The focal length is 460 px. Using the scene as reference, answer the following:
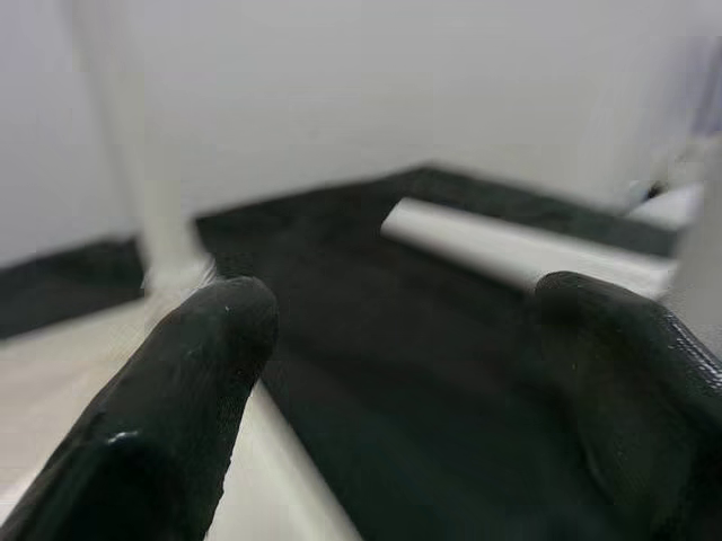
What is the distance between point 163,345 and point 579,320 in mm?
70

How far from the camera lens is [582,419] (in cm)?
8.2

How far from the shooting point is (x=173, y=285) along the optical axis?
1.141 ft

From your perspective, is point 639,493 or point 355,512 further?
point 355,512

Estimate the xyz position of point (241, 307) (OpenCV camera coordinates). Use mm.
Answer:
(-22, 7, 84)

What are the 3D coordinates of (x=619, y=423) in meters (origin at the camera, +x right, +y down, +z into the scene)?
(0.039, 0.024, 0.071)

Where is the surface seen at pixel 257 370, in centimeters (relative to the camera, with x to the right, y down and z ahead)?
(-2.1, 2.0, 9.1)

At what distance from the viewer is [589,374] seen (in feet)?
0.259

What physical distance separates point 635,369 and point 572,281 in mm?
25

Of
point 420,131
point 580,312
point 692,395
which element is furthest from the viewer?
point 420,131

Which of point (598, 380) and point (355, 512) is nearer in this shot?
point (598, 380)

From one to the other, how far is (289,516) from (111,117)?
26.0 centimetres

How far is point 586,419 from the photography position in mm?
81

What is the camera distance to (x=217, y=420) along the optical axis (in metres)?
0.071

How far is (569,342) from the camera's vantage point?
0.282ft

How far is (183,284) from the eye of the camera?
35.2cm

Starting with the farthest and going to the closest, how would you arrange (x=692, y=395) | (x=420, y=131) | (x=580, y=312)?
(x=420, y=131) > (x=580, y=312) > (x=692, y=395)

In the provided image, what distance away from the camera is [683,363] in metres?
0.063

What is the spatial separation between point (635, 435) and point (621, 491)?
1.1 centimetres

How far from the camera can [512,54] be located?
2.832 ft

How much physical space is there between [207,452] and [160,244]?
11.65 inches

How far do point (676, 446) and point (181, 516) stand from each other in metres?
0.067
